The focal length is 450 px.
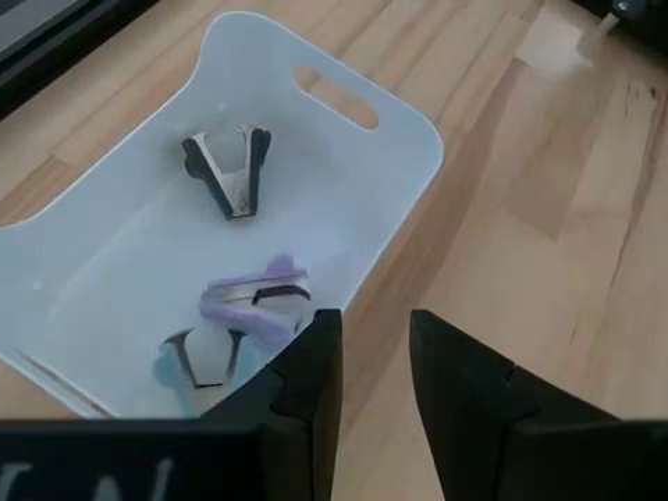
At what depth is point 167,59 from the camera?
31.7 cm

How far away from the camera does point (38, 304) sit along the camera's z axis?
22.4 centimetres

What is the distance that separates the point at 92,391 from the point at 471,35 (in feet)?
1.277

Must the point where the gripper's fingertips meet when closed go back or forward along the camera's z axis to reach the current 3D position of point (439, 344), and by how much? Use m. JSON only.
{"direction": "back", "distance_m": 0.025}

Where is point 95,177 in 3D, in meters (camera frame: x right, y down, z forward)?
(-0.114, -0.035, 0.215)

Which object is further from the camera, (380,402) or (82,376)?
(380,402)

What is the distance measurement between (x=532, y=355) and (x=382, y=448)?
0.114 m

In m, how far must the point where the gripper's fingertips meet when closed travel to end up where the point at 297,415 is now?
0.052

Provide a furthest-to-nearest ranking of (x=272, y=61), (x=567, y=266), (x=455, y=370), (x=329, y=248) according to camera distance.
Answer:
(x=567, y=266) > (x=329, y=248) > (x=272, y=61) > (x=455, y=370)

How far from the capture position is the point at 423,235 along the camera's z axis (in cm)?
30.0

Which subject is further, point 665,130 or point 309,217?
point 665,130

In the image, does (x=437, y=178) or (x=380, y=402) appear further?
(x=437, y=178)

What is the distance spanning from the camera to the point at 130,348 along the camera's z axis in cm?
23.3

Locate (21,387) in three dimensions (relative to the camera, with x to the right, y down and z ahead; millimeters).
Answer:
(-154, 67, 220)

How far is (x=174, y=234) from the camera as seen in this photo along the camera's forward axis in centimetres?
26.2

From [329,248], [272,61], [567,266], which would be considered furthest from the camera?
[567,266]

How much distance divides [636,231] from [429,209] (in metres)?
0.168

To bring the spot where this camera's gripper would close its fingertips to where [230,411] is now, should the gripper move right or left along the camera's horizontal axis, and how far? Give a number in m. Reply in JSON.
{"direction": "left", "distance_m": 0.025}

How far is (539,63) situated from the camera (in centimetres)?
39.4

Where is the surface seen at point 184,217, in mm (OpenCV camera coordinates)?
(-89, -19, 268)

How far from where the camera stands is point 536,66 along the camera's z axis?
0.392 meters

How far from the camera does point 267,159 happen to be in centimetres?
29.4

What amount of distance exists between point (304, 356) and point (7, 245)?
174 mm

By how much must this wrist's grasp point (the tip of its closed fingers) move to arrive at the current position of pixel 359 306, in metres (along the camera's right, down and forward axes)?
(0.004, 0.014, 0.162)

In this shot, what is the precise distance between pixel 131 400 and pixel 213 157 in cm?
14.4

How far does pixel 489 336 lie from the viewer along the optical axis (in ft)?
0.918

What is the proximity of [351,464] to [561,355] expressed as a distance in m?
0.151
